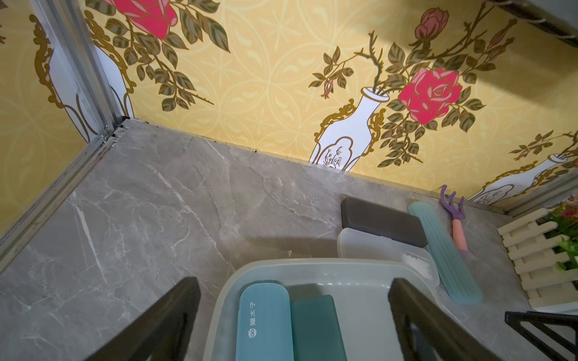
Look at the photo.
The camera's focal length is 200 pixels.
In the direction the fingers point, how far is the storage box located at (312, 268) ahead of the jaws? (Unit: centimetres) 15.8 cm
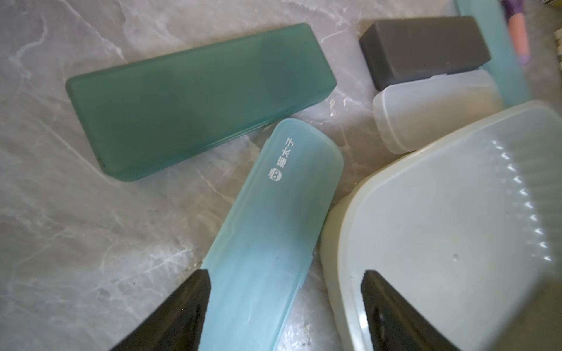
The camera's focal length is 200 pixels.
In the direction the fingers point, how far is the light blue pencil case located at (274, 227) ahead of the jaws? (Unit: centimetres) 5.4 cm
